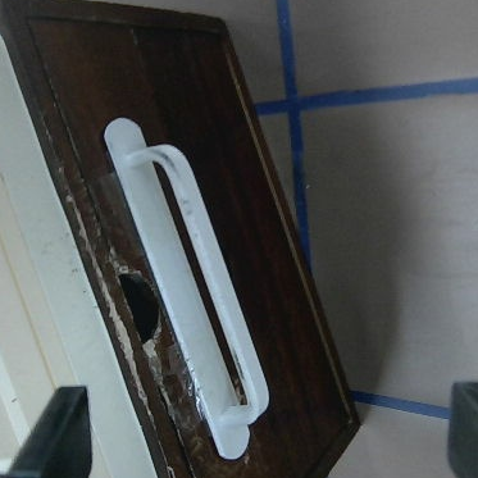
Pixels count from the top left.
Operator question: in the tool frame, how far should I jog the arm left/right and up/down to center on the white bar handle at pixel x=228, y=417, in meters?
0.013 m to the left, then 0.093 m down.
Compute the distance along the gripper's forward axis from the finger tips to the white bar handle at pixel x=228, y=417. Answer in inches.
6.5 in.
